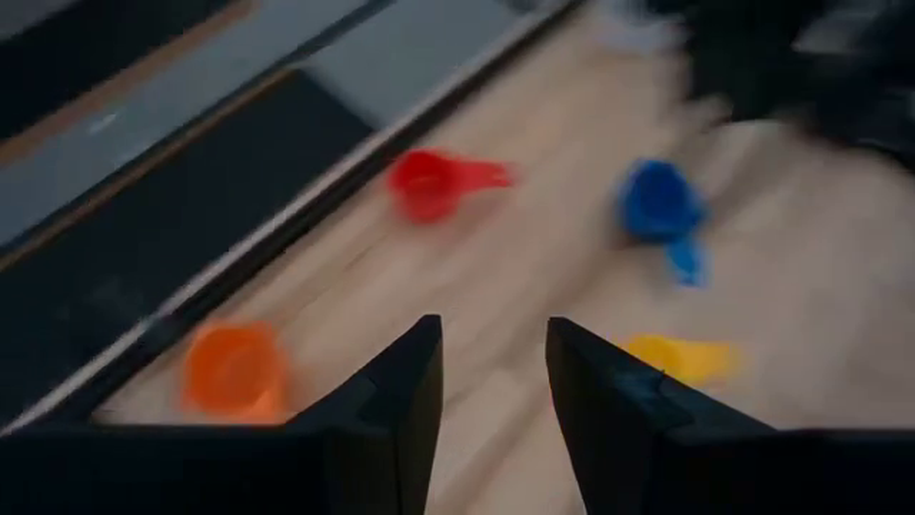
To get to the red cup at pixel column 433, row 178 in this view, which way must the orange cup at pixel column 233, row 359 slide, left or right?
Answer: right
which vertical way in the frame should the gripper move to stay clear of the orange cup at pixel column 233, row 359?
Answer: up
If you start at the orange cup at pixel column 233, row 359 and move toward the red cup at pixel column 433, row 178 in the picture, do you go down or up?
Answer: up
